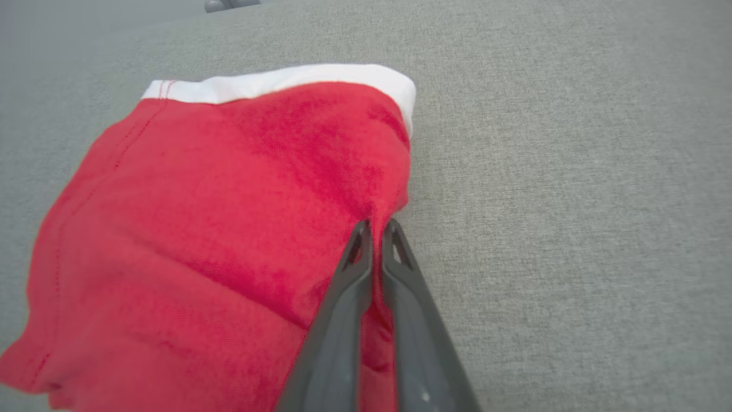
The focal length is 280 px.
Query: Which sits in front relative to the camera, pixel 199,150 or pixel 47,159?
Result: Pixel 199,150
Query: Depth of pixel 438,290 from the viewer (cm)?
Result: 12.5 cm
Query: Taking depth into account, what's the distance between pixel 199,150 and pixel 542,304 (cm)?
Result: 17.4 cm
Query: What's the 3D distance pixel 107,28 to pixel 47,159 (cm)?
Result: 58.9 cm
